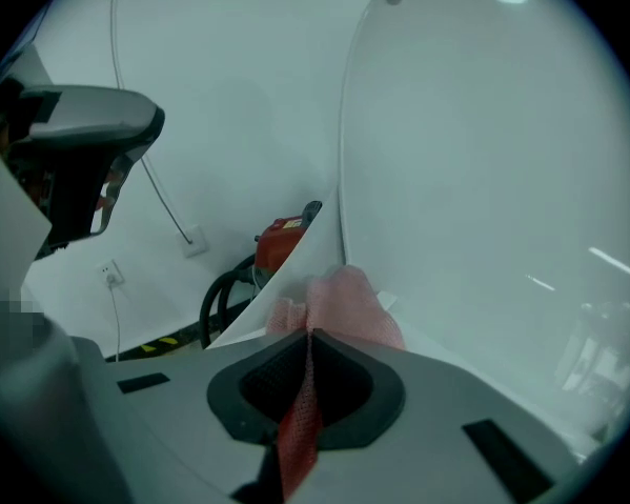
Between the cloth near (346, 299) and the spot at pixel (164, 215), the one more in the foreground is the cloth near (346, 299).
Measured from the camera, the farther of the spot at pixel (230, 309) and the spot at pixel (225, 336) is the spot at pixel (230, 309).
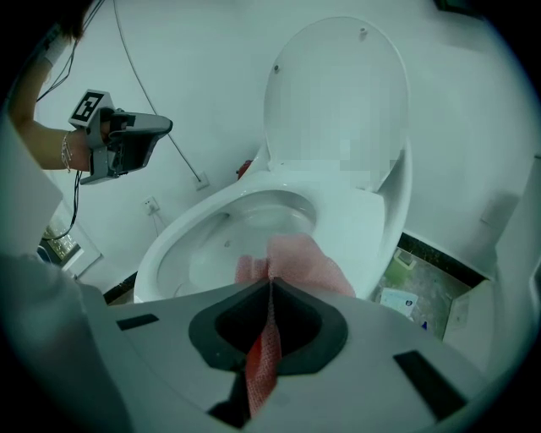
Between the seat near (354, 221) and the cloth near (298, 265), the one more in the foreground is the cloth.
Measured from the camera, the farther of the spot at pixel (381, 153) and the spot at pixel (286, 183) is the spot at pixel (286, 183).
